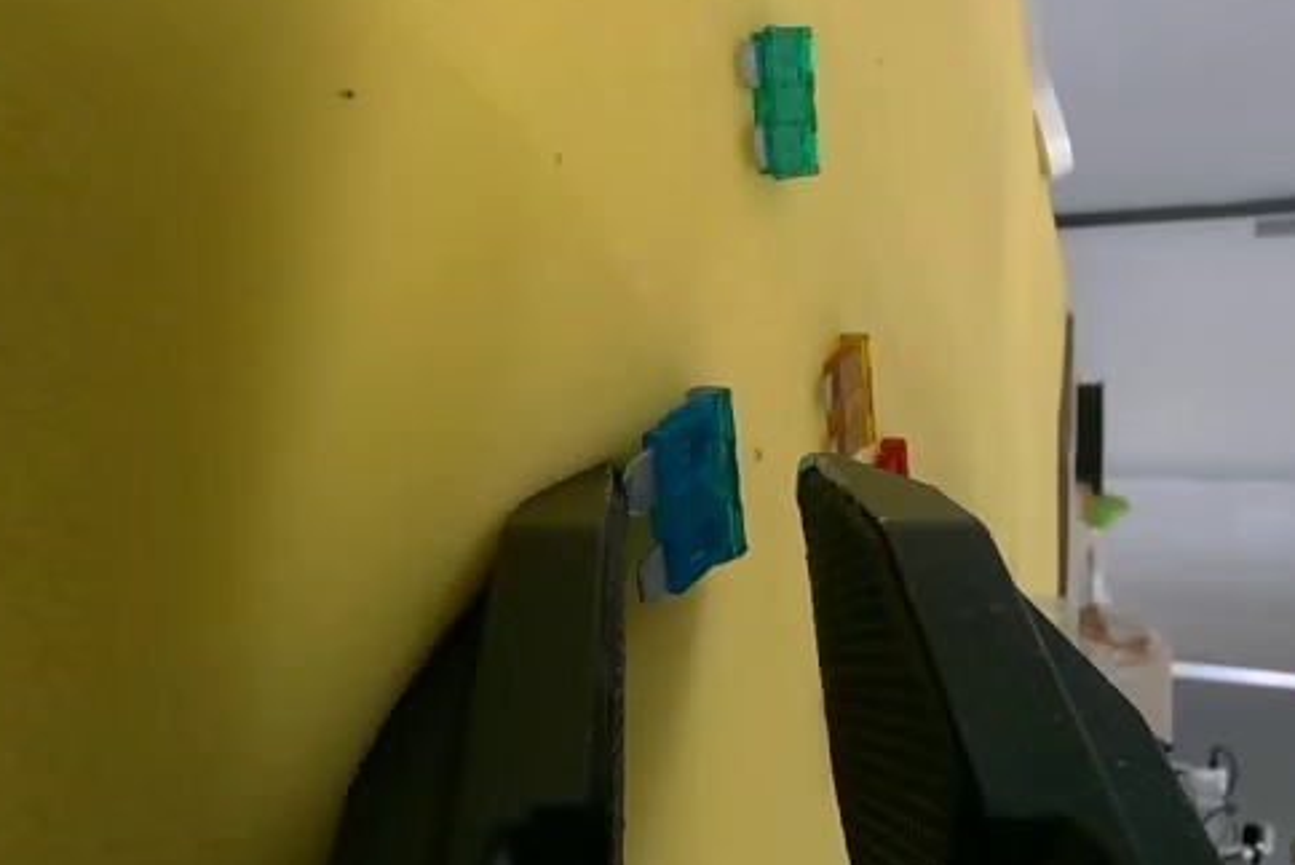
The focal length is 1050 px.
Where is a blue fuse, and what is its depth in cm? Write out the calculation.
Position in the image: (686, 478)
Opposite edges: (675, 410), (692, 586)
Apparent span = √((692 − 675)² + (586 − 410)²) = 177 px
True span ≈ 1.7 cm
Distance from the camera = focal length × true span / apparent span = 1050 × 1.7 / 177 = 10.1 cm
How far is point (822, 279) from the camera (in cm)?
16.6
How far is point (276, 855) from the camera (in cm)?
6.3
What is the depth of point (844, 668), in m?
0.09
